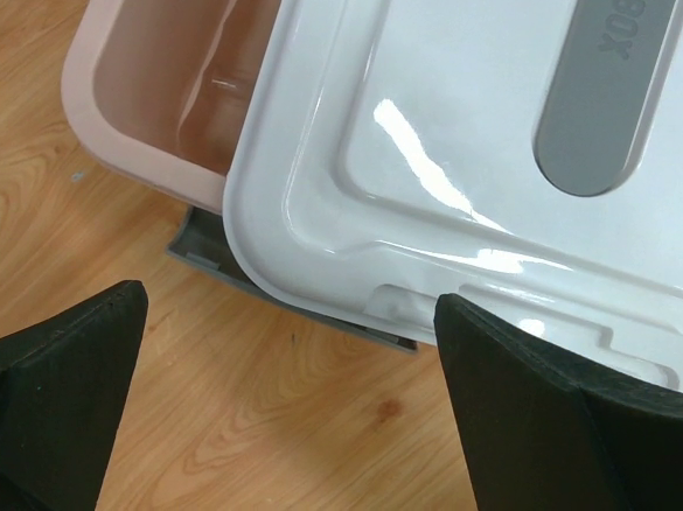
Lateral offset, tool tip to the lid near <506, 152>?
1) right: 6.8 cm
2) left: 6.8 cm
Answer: 1
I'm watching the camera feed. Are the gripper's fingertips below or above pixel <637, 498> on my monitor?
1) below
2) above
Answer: 2
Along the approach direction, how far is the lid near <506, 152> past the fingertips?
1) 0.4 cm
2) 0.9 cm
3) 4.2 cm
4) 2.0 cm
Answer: 3
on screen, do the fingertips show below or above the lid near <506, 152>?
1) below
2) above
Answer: 1
